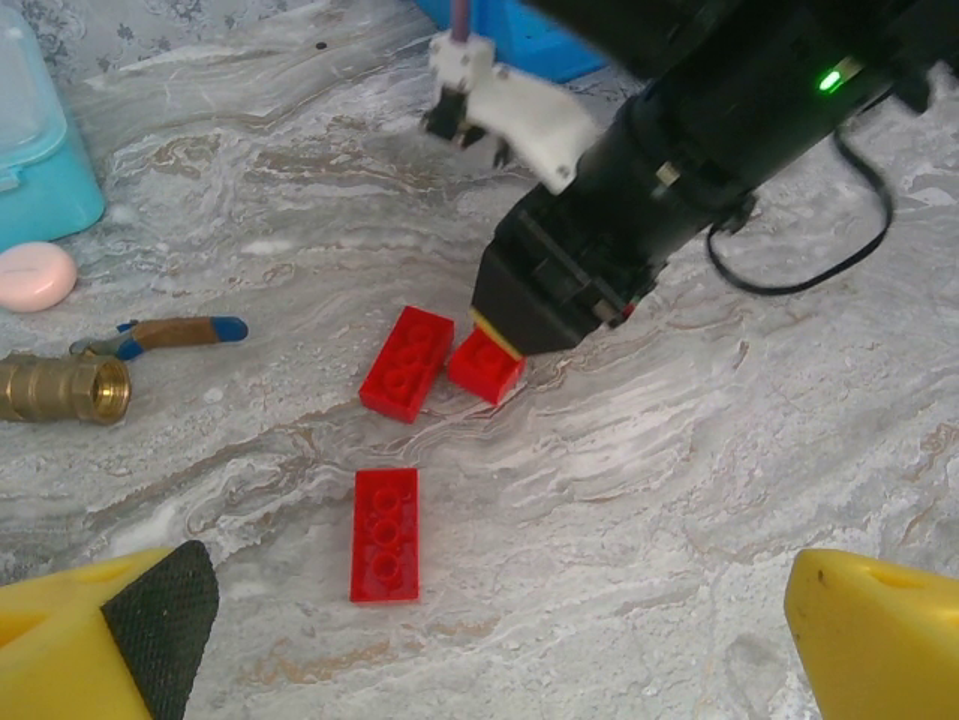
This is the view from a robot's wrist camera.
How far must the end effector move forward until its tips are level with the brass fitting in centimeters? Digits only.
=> 20.1
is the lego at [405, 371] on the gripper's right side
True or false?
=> false
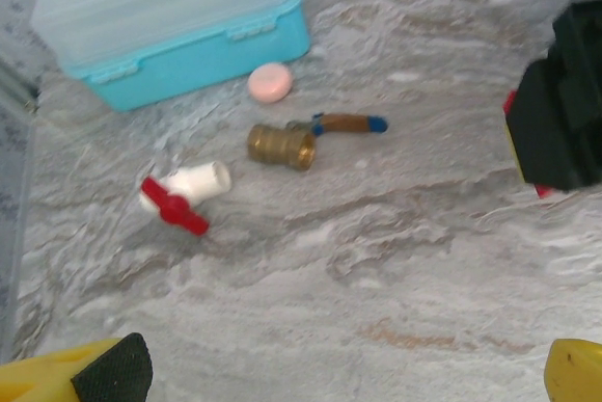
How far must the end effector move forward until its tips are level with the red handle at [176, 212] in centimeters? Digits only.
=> 24.5
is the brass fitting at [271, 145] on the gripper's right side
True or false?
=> false
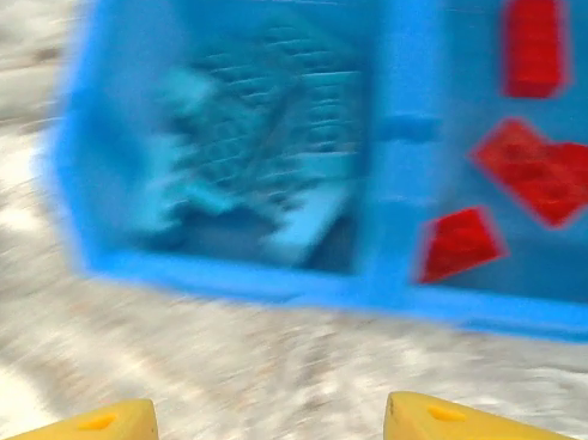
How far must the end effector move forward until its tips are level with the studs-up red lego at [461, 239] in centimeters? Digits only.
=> 16.8
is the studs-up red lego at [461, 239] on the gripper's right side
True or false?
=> true
